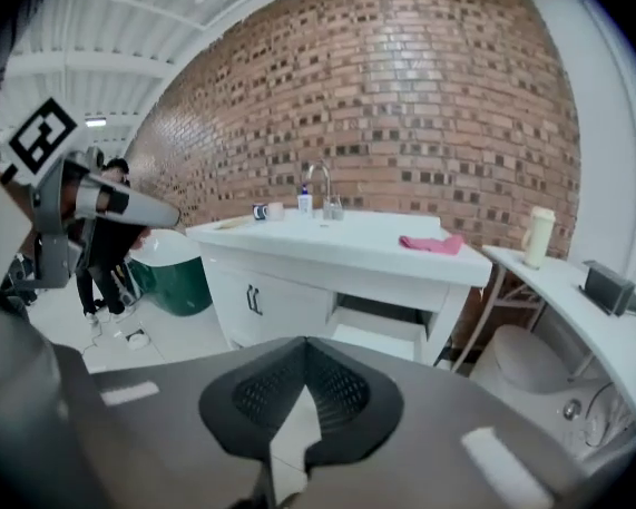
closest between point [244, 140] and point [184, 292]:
point [244, 140]
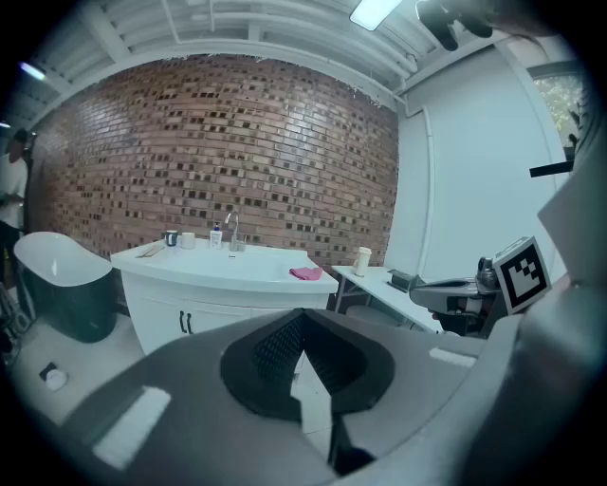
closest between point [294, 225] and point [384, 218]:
point [294, 225]
